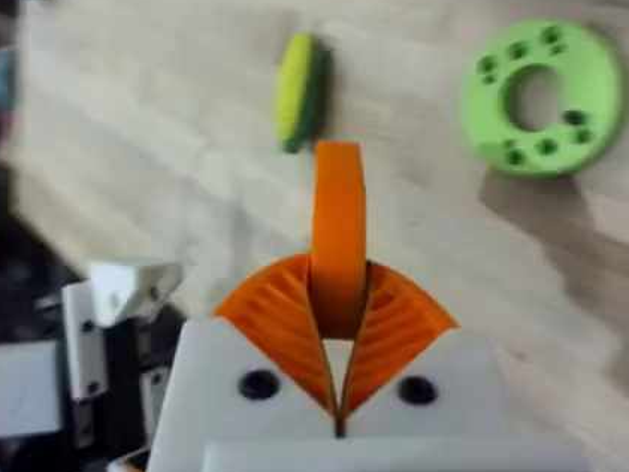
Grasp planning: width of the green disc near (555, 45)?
8.8 cm

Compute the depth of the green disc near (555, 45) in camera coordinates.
29.7 cm

